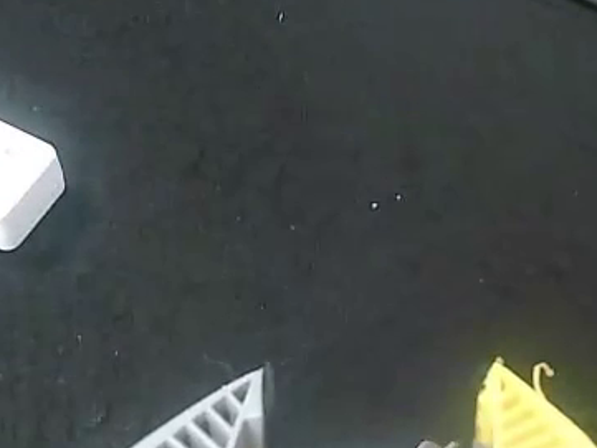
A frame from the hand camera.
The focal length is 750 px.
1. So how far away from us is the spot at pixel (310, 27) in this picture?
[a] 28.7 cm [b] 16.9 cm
a
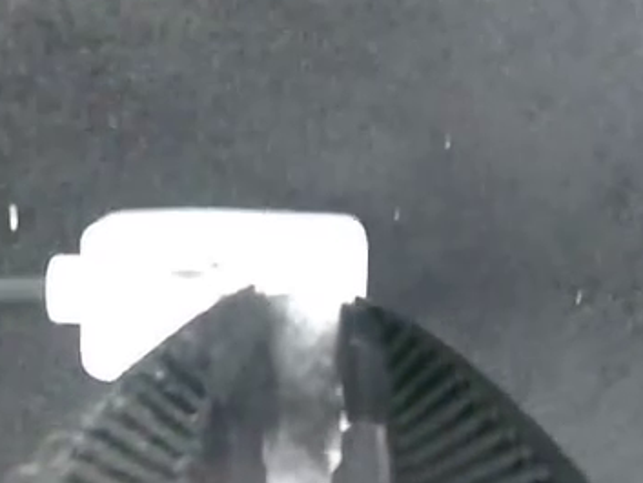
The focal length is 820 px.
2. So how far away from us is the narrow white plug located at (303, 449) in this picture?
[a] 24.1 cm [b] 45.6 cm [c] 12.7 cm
c
